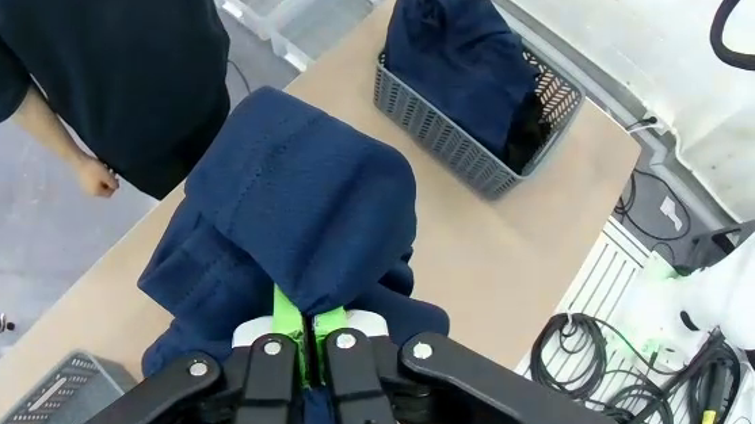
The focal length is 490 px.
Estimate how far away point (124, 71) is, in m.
0.72
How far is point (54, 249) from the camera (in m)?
1.56
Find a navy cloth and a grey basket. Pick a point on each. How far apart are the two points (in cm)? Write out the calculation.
Navy cloth: at (452, 49), depth: about 77.7 cm
Grey basket: at (437, 134), depth: about 74.5 cm
Offset across the image: about 14.5 cm
Depth offset = 77.7 - 74.5 = 3.2 cm
Straight-line distance = sqrt(offset across the image^2 + depth offset^2) = sqrt(14.5^2 + 3.2^2) = 14.8 cm
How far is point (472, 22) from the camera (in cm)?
76.2
